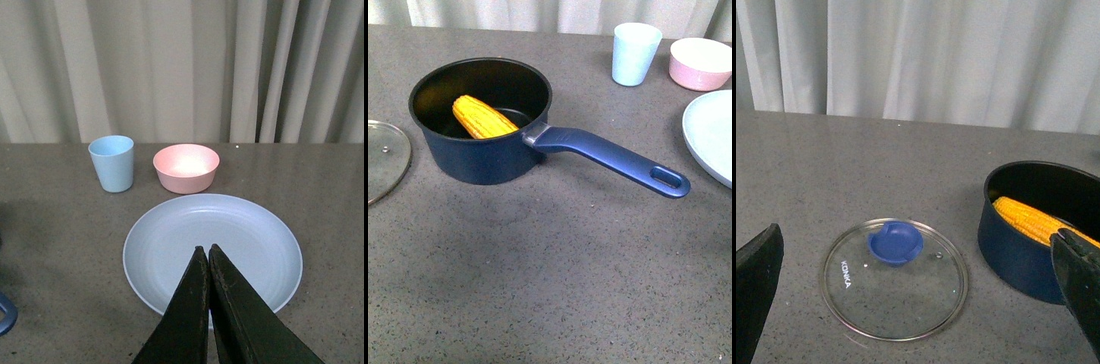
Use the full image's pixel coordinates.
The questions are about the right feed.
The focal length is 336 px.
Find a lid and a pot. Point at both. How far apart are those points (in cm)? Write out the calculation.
Lid: pixel (893, 279), depth ≈ 38.1 cm
Pot: pixel (1026, 259), depth ≈ 34.3 cm
Difference in the image plane ≈ 13.9 cm
Depth difference = 38.1 − 34.3 = 3.8 cm
Straight-line distance = √(difference in the image plane² + depth difference²) = √(13.9² + 3.8²) = 14.4 cm
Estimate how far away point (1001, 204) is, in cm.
41.7
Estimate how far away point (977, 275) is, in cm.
39.0
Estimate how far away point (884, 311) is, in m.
0.35
